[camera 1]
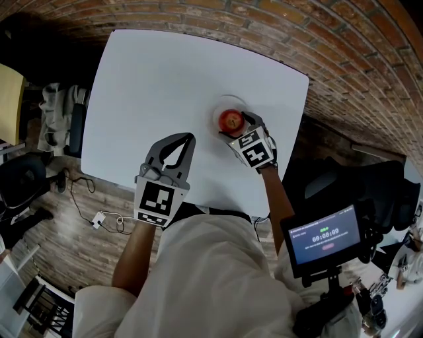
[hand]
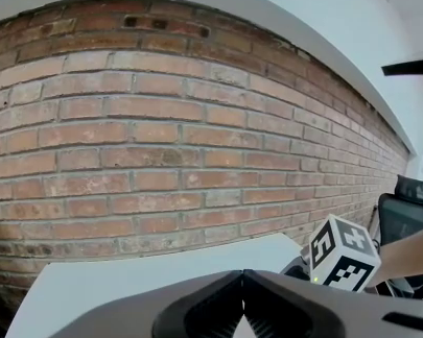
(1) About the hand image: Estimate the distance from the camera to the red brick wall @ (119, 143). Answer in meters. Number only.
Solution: 0.372
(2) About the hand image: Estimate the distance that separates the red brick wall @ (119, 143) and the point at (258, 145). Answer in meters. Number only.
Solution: 0.379
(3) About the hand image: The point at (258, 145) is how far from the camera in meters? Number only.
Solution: 0.478
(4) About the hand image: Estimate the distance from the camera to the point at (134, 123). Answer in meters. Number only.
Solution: 0.377
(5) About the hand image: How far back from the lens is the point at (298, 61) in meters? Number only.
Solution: 0.483
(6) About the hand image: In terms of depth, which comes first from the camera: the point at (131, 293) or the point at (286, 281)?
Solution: point at (286, 281)
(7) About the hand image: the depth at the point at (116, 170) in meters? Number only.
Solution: 0.376
